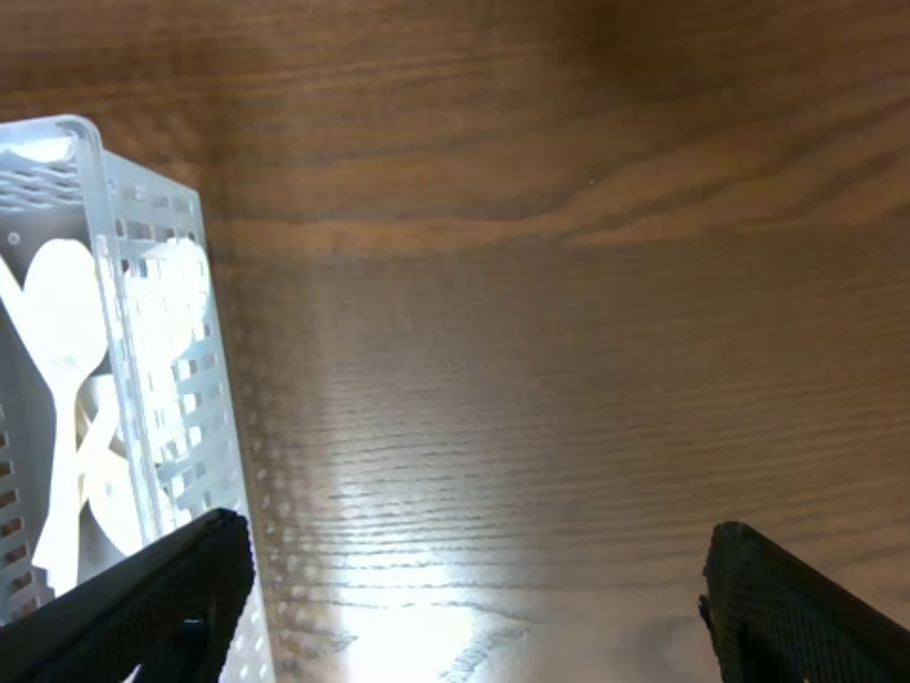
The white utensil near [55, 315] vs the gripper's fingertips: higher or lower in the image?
higher

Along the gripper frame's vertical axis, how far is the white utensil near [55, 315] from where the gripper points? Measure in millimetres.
31 down

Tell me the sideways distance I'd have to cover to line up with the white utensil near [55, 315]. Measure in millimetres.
184 to the left

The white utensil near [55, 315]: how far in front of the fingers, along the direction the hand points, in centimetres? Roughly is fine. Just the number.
17

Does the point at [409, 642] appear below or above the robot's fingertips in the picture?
below

